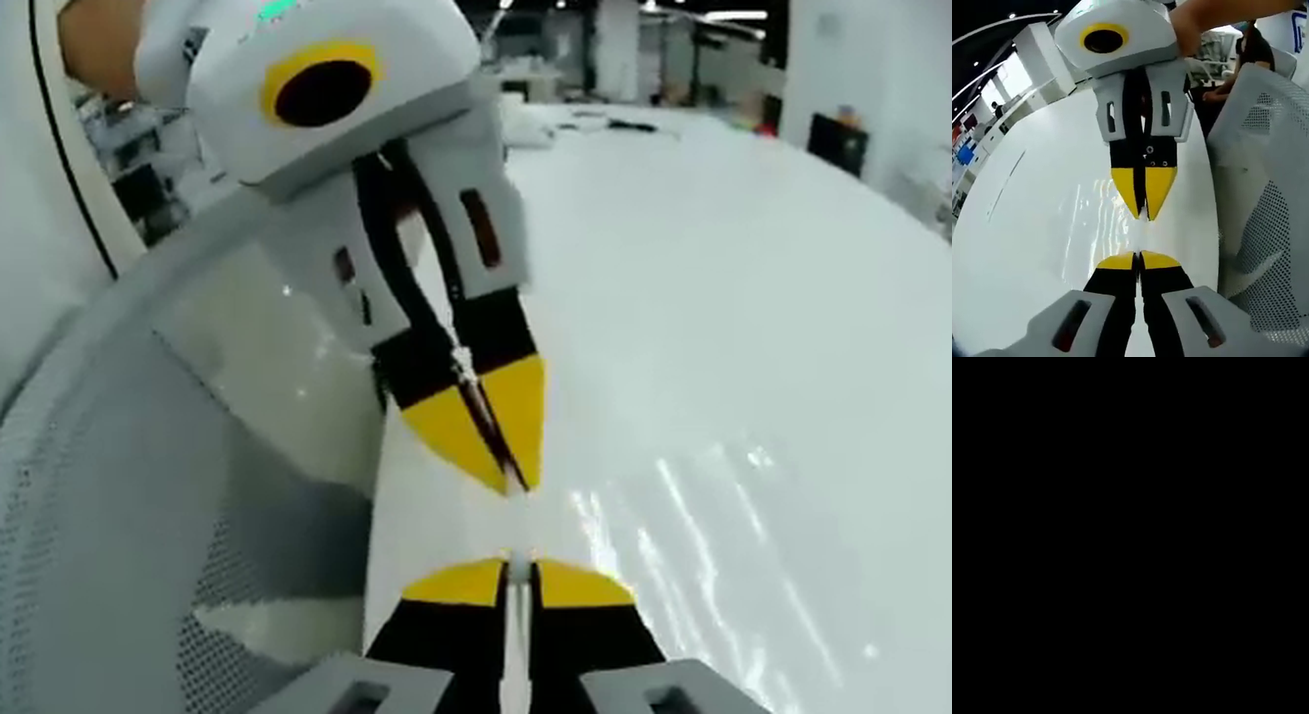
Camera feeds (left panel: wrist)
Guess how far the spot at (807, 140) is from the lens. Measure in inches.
66.3 inches

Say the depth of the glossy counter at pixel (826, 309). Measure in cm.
32.0 centimetres

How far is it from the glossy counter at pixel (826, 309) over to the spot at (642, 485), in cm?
32.0 centimetres

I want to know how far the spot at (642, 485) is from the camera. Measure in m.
0.213 metres

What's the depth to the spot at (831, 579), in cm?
14.2 centimetres

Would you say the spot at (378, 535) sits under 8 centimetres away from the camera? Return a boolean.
false

